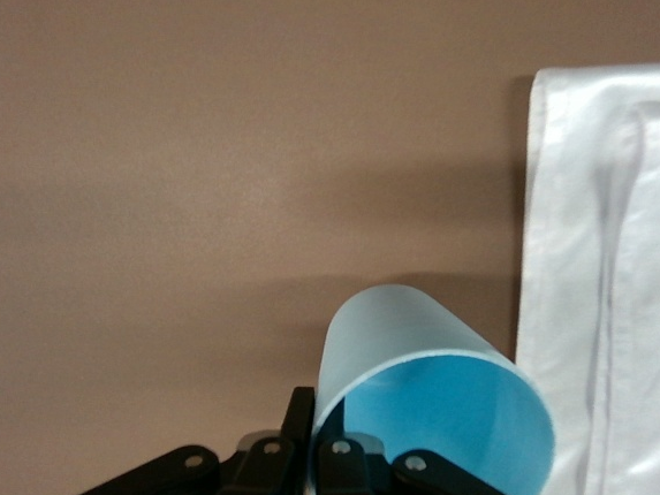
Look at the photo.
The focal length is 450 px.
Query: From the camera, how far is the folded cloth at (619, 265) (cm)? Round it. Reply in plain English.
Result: Around 22 cm.
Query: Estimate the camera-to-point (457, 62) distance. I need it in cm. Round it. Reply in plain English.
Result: Depth: 22 cm.
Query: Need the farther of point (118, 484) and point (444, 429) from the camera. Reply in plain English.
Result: My answer is point (444, 429).
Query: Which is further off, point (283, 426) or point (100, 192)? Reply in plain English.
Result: Probably point (100, 192).
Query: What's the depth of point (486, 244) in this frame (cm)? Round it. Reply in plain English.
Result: Its depth is about 23 cm.
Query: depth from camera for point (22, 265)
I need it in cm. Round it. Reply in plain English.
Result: 25 cm.
